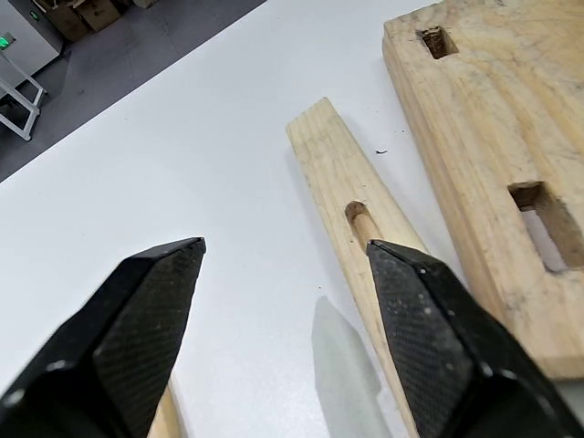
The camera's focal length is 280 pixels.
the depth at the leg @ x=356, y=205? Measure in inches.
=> ~5.7 inches
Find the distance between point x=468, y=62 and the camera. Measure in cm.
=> ~15.7 centimeters
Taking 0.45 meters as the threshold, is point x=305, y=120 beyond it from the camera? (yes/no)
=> No
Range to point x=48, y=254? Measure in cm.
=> ~25.6 centimeters
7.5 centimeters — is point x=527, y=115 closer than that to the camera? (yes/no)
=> No
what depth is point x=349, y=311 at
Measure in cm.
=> ~13.4 centimeters
